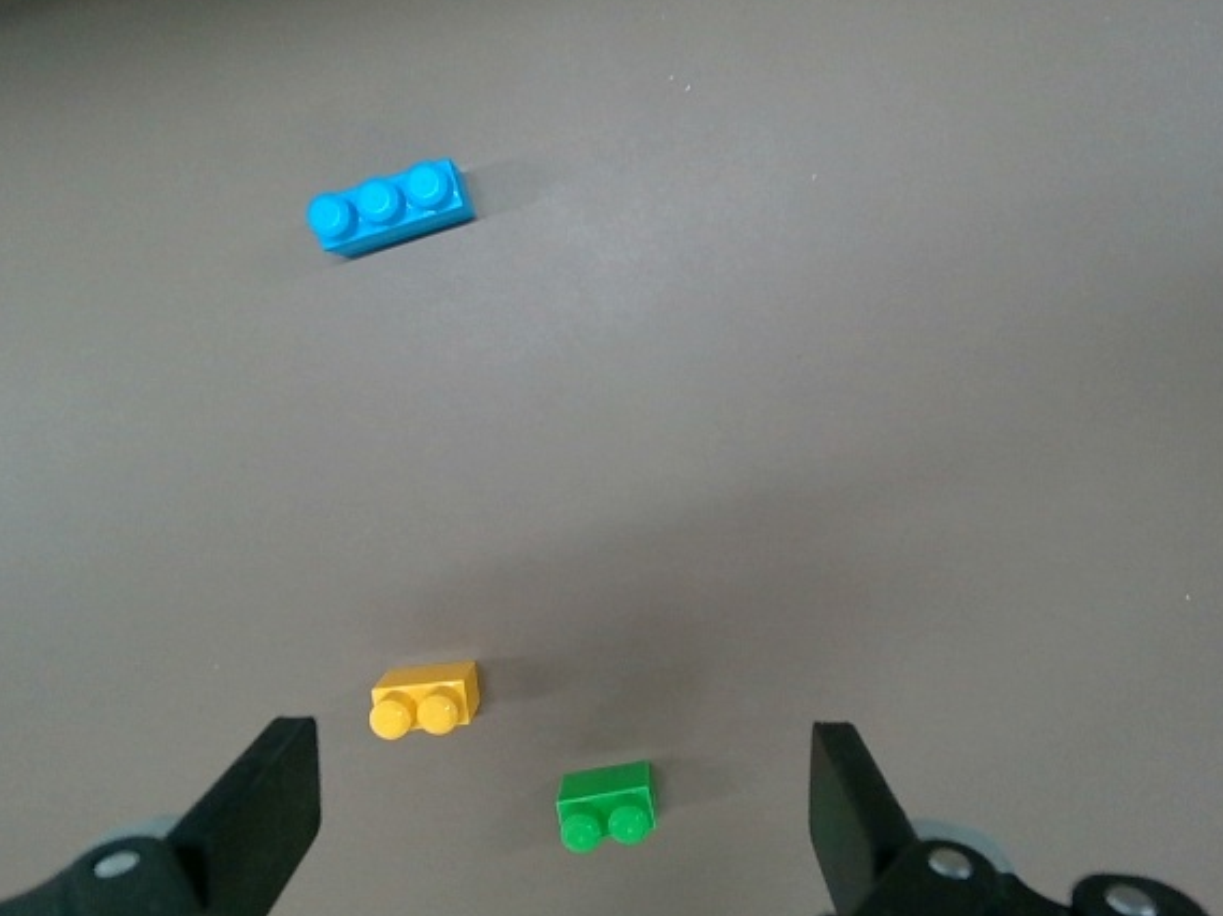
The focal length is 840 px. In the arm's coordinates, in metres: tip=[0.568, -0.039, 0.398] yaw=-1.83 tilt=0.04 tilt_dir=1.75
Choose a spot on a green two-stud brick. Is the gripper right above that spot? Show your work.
Green two-stud brick: pixel (611, 800)
Spot straight below the gripper: (630, 452)
Error right in the picture ≈ -0.016 m
Error up in the picture ≈ -0.226 m
Picture right, in the arm's axes = (cos(yaw), sin(yaw)) = (cos(-1.83), sin(-1.83)) = (-0.256, -0.967)
Picture up, in the arm's axes = (-sin(yaw), cos(yaw)) = (0.967, -0.256)
Move = error right × picture right + error up × picture up = -0.016 × (-0.256, -0.967) + (-0.226) × (0.967, -0.256) = (-0.214, 0.073) m
New position = tip + move = (0.568, -0.039) + (-0.214, 0.073) = (0.354, 0.034) m
Length of the move = √((-0.214)² + 0.073²) = 0.226 m
Lined up (within 0.02 m)? 0.226 ≥ 0.02, so no
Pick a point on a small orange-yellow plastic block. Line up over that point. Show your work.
Small orange-yellow plastic block: pixel (435, 699)
Spot straight below the gripper: (630, 452)
Error right in the picture ≈ -0.126 m
Error up in the picture ≈ -0.149 m
Picture right, in the arm's axes = (cos(yaw), sin(yaw)) = (cos(-1.83), sin(-1.83)) = (-0.256, -0.967)
Picture up, in the arm's axes = (-sin(yaw), cos(yaw)) = (0.967, -0.256)
Move = error right × picture right + error up × picture up = -0.126 × (-0.256, -0.967) + (-0.149) × (0.967, -0.256) = (-0.112, 0.160) m
New position = tip + move = (0.568, -0.039) + (-0.112, 0.160) = (0.456, 0.121) m
Length of the move = √((-0.112)² + 0.160²) = 0.195 m
Lined up already (within 0.02 m)? 0.195 ≥ 0.02, so no
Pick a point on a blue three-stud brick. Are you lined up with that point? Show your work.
Blue three-stud brick: pixel (396, 209)
Spot straight below the gripper: (630, 452)
Error right in the picture ≈ -0.142 m
Error up in the picture ≈ 0.161 m
Picture right, in the arm's axes = (cos(yaw), sin(yaw)) = (cos(-1.83), sin(-1.83)) = (-0.256, -0.967)
Picture up, in the arm's axes = (-sin(yaw), cos(yaw)) = (0.967, -0.256)
Move = error right × picture right + error up × picture up = -0.142 × (-0.256, -0.967) + 0.161 × (0.967, -0.256) = (0.192, 0.096) m
New position = tip + move = (0.568, -0.039) + (0.192, 0.096) = (0.760, 0.057) m
Length of the move = √(0.192² + 0.096²) = 0.215 m
Lined up (within 0.02 m)? 0.215 ≥ 0.02, so no
